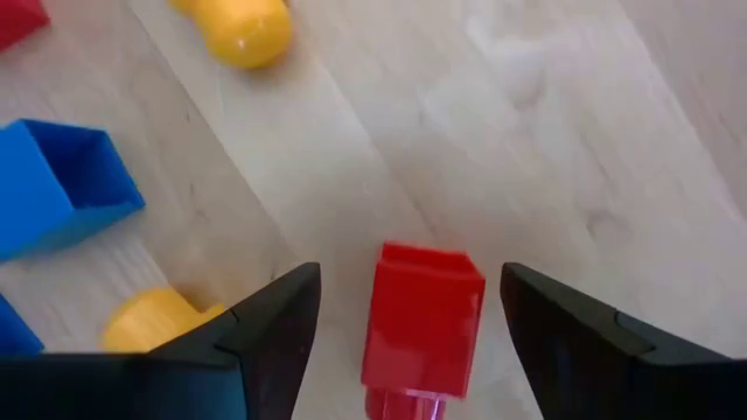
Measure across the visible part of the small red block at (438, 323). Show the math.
True size ≈ 2.9 cm
Endpoints: (369, 314), (476, 329)
Size in pixels = √((476 − 369)² + (329 − 314)²) = 108 px
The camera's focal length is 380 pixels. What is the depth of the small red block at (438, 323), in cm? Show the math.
Depth = focal length × true size / size in pixels = 380 × 2.9 / 108 = 10.2 cm
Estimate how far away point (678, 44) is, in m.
0.12
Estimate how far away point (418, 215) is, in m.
0.13
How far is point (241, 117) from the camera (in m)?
0.13
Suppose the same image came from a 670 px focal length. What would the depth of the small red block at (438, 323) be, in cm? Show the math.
Depth = focal length × true size / size in pixels = 670 × 2.9 / 108 = 18.0 cm
